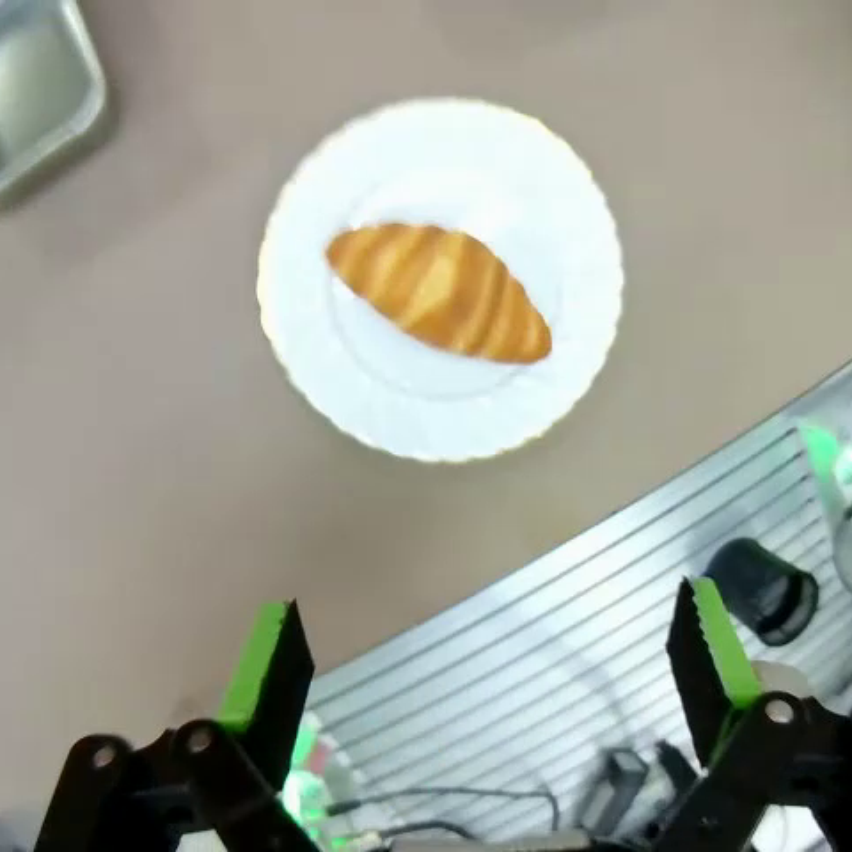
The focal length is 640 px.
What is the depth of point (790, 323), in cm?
44.2
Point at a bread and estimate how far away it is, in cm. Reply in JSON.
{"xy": [439, 290], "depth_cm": 35.0}
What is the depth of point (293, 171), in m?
0.369
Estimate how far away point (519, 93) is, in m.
0.381
